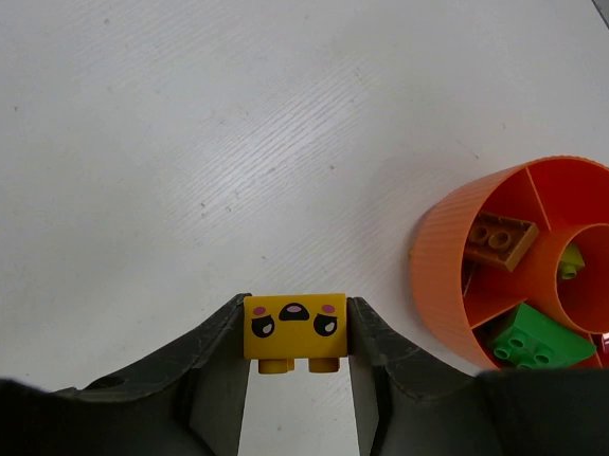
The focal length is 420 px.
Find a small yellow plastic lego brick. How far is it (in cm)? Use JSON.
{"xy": [286, 328], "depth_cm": 12.7}
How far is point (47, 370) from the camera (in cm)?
28.5
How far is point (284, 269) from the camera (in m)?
0.315
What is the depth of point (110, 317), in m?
0.292
